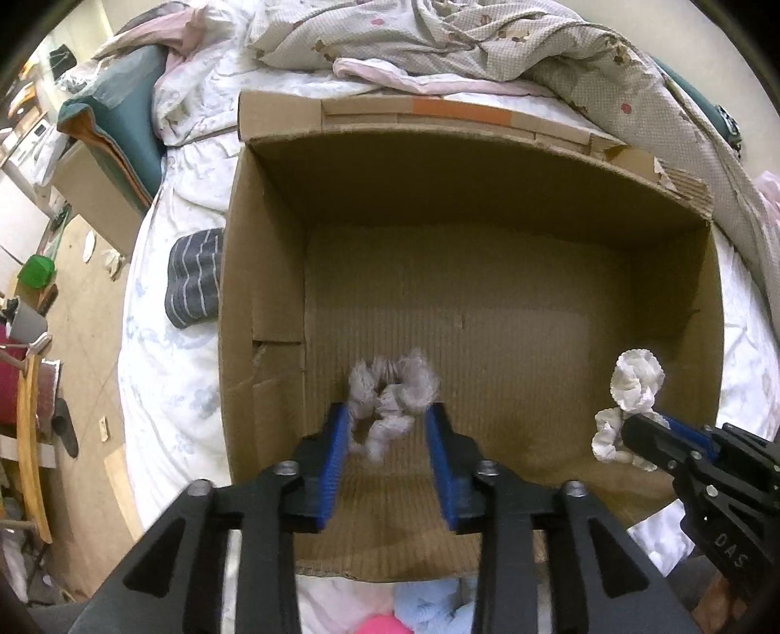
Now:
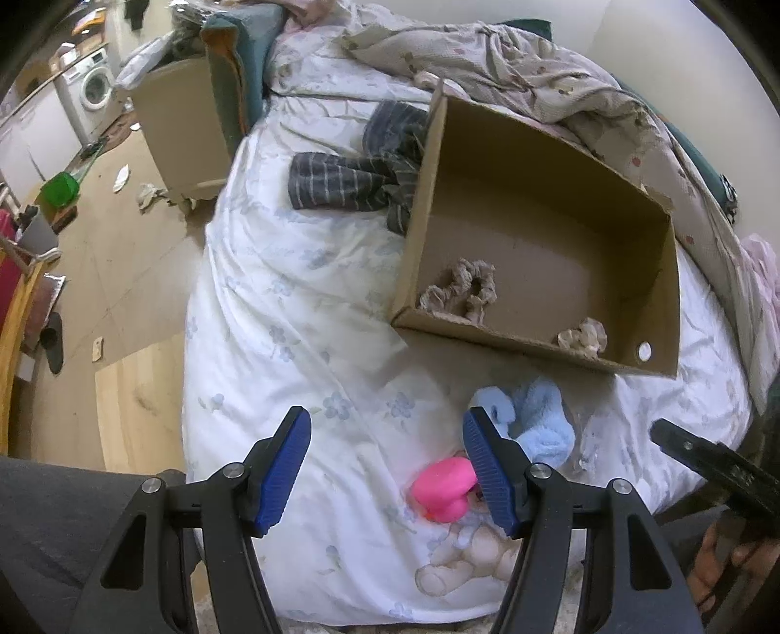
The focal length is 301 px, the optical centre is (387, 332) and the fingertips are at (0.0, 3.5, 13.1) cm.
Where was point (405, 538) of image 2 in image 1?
out of view
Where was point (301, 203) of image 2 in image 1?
[182, 321]
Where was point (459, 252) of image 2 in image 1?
[369, 353]
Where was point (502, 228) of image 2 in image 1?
[440, 295]
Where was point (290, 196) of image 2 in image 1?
[169, 315]
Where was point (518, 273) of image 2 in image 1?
[473, 359]
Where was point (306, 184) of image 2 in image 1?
[179, 295]
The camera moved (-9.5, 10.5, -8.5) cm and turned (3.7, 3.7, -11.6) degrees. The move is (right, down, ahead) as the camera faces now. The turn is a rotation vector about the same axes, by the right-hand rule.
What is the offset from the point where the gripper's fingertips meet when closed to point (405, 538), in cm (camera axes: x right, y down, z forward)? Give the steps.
In image 1: out of view, so can't triangulate
Depth by eye ≈ 18.1 cm
Right of the camera ≈ 1.3 cm
Down from the camera ≈ 15.0 cm
From the fingertips = (right, down, depth) - fingertips = (1.3, 15.0, 18.1) - (0.0, 3.5, 13.1) = (1.3, 11.5, 5.0) cm
Between the fingers? no
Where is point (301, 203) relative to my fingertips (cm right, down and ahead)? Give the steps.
In image 1: (182, 321)
Lens distortion: too large to triangulate
Depth by eye ≈ 29.2 cm
Right of the camera ≈ -9.2 cm
Down from the camera ≈ -13.8 cm
From the fingertips = (right, down, depth) - fingertips = (-9.2, -13.8, 29.2) - (0.0, 3.5, 13.1) = (-9.2, -17.3, 16.1) cm
Between the fingers? no
